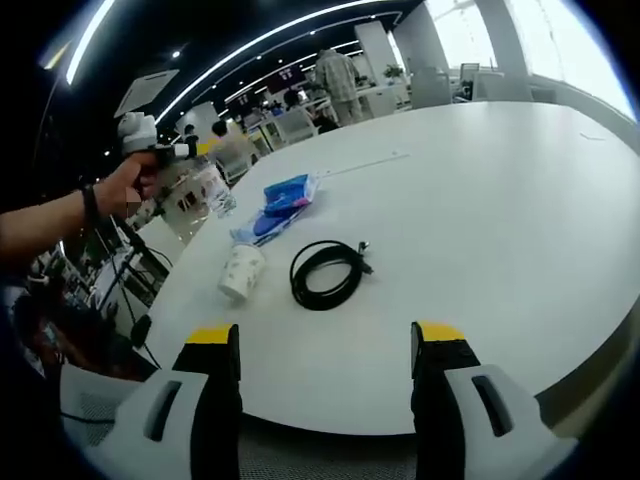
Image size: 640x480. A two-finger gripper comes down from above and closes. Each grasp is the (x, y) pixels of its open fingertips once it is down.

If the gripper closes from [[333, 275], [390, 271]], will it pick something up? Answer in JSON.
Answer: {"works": true}

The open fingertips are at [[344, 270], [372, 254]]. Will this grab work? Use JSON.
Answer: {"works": true}

